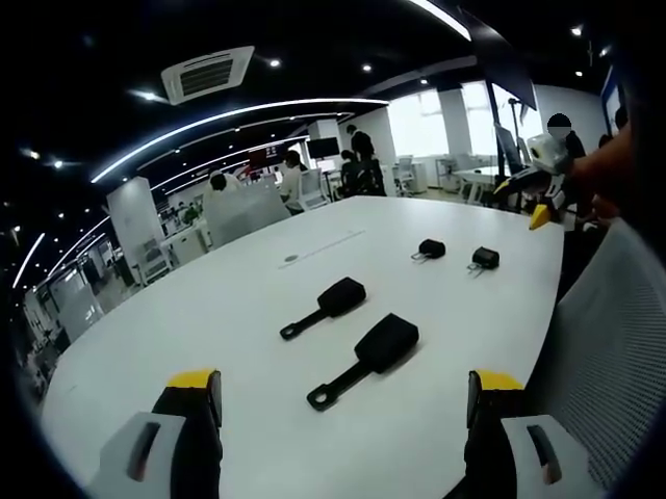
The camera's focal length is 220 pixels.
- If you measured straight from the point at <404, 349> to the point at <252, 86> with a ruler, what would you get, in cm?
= 438
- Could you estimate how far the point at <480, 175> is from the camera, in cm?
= 167
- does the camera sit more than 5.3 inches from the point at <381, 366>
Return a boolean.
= true
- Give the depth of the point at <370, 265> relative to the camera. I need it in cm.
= 46
